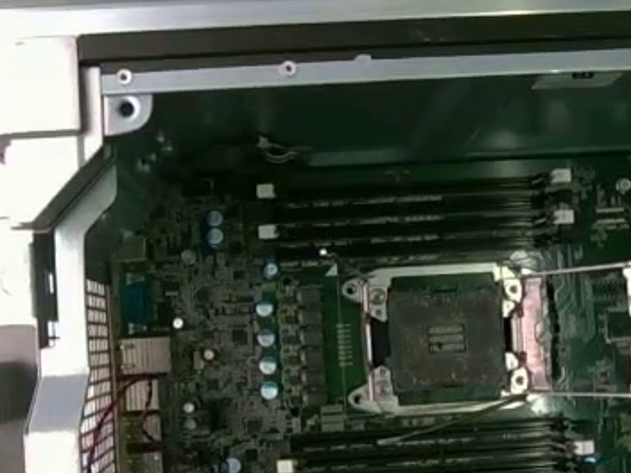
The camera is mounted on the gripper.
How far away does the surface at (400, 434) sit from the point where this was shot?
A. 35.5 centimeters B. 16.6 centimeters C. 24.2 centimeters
A. 35.5 centimeters
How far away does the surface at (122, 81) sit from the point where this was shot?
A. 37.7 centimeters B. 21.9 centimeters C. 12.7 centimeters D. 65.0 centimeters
B. 21.9 centimeters
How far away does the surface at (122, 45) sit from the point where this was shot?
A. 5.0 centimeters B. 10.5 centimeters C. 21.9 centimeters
C. 21.9 centimeters
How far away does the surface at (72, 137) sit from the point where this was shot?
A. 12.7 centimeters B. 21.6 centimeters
B. 21.6 centimeters
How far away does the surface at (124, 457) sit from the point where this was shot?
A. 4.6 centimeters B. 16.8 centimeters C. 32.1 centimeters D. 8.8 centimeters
C. 32.1 centimeters
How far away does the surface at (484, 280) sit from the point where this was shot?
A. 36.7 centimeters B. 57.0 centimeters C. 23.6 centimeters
A. 36.7 centimeters
